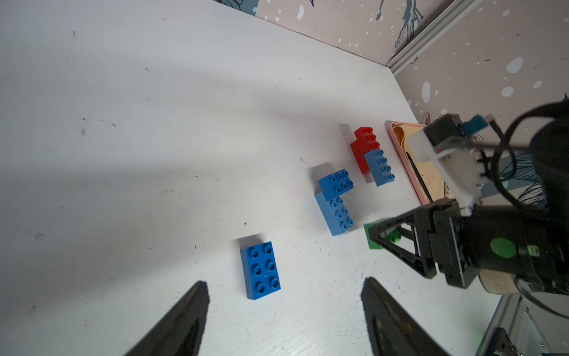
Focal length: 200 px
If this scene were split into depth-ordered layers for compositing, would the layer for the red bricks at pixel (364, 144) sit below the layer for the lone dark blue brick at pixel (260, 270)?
Yes
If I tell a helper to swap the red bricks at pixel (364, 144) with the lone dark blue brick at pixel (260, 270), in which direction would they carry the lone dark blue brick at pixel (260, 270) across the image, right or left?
Right
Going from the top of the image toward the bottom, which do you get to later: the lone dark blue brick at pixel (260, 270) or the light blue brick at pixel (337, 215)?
The lone dark blue brick
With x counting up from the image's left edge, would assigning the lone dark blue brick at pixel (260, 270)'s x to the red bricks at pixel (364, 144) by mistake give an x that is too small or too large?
Too small
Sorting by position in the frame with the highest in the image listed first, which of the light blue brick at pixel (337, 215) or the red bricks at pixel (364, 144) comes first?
The red bricks
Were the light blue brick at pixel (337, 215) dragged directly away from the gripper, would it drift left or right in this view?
Right
